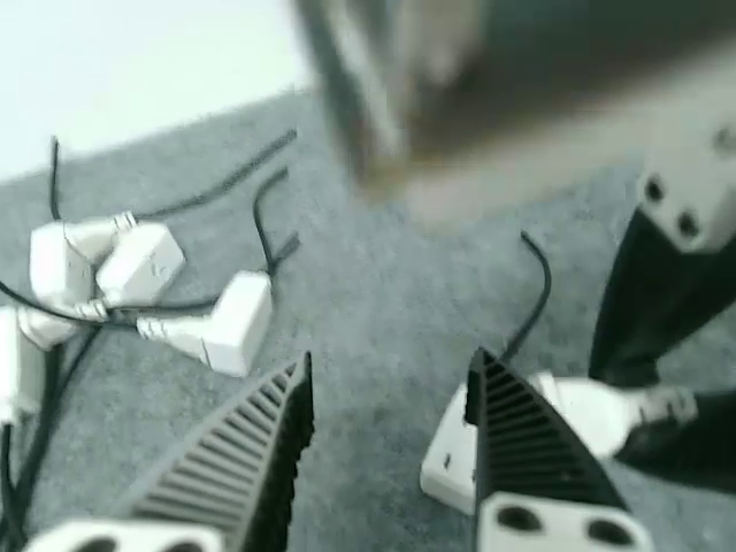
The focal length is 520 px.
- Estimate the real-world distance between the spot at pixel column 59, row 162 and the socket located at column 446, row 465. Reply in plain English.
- Straight-line distance, the spot at pixel column 59, row 162 to the socket located at column 446, row 465: 38.6 cm.
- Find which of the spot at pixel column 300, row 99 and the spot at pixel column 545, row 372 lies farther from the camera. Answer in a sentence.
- Comparing the spot at pixel column 545, row 372 and the spot at pixel column 300, row 99, the more distant object is the spot at pixel column 300, row 99.
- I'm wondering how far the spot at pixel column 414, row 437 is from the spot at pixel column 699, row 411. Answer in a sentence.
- Between the spot at pixel column 699, row 411 and the spot at pixel column 414, row 437, the distance is 14.6 cm.
